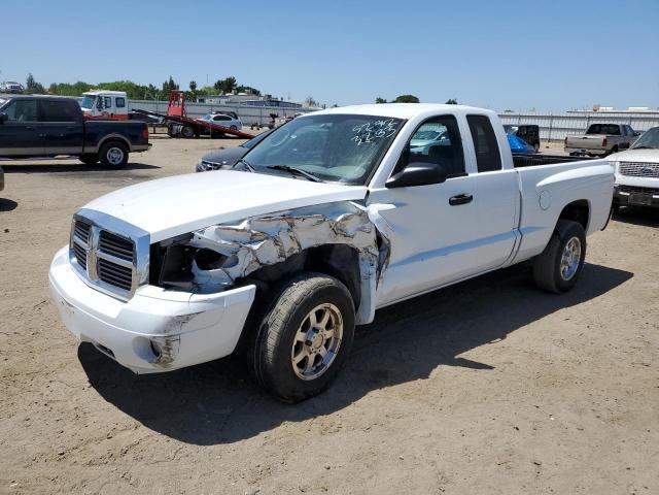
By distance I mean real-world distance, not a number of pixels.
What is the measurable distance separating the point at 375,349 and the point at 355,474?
1583mm

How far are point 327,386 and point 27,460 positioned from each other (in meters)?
1.78

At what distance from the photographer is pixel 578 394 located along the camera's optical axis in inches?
157

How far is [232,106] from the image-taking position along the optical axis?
48.1m

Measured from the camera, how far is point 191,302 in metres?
3.07

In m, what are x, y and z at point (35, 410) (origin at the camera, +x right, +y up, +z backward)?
(-1.77, -0.99, -3.47)

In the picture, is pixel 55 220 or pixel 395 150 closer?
pixel 395 150

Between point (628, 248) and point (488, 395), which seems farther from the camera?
point (628, 248)

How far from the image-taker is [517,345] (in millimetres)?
4758

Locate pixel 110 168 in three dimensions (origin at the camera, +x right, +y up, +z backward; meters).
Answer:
(-6.28, 2.26, -16.48)

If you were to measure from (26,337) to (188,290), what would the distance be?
81.6 inches

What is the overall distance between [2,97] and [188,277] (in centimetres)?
1518

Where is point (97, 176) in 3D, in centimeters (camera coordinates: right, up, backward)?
(-587, 178, -1452)

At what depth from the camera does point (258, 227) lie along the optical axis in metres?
3.34

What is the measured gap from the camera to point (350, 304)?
12.5 ft

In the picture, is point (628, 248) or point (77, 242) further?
point (628, 248)

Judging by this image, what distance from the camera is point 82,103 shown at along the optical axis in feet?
101

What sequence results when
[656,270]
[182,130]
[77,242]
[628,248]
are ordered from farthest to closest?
[182,130] → [628,248] → [656,270] → [77,242]

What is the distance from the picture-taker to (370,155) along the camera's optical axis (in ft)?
13.8

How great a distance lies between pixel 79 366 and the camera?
4.03 metres

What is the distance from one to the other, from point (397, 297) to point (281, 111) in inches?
1928

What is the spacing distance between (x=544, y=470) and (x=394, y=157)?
7.36ft

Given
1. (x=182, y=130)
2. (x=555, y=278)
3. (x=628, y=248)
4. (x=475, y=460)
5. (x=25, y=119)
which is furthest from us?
(x=182, y=130)
